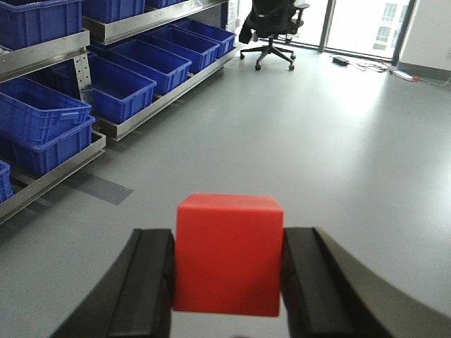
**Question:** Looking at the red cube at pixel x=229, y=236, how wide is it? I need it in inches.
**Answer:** 1.3 inches

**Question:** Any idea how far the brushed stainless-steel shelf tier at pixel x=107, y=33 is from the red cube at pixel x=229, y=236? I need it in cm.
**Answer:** 176.4 centimeters

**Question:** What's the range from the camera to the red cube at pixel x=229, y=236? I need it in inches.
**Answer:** 4.1 inches

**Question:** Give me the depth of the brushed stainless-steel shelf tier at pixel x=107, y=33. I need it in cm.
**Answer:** 166.2 centimeters

